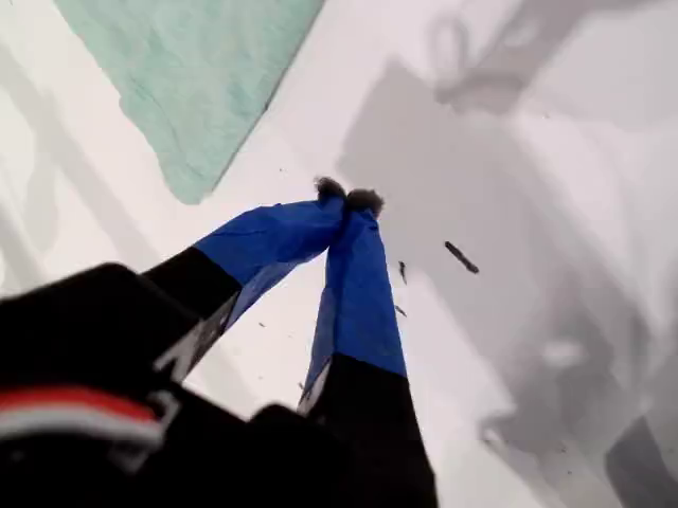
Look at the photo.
<question>How long would a straight line from point [340, 44] to the shirt at [192, 74] be, in meters? Round it.</question>
<answer>Just about 0.09 meters.</answer>
<question>Compared with the shirt at [192, 74], is point [129, 243] closer to the camera? Yes or no?</question>
<answer>no</answer>
<question>I'm trying to figure out if point [201, 88] or point [396, 64] is closer to the camera. Which?</question>
<answer>I'd say point [396, 64].</answer>
